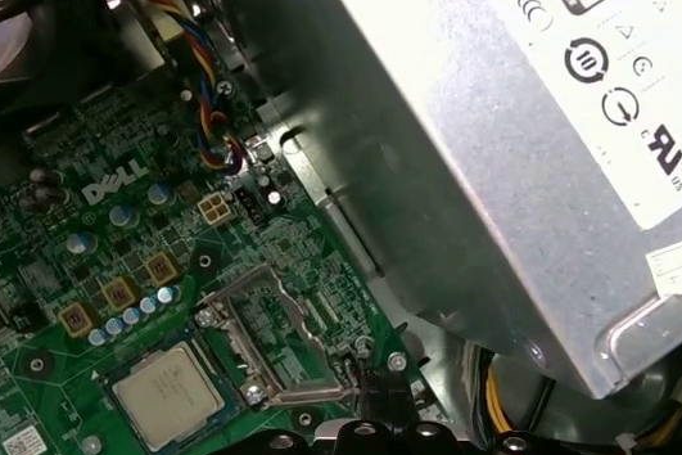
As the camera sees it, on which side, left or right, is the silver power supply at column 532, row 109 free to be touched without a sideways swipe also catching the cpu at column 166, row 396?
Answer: Right.
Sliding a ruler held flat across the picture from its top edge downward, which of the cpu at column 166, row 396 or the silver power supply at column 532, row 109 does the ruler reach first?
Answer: The silver power supply.
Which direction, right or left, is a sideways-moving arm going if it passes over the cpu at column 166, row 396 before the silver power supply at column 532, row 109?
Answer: Right.
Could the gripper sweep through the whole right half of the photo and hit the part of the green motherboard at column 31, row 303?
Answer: No.
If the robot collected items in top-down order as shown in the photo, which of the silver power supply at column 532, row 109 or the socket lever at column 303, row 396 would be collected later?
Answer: The socket lever.
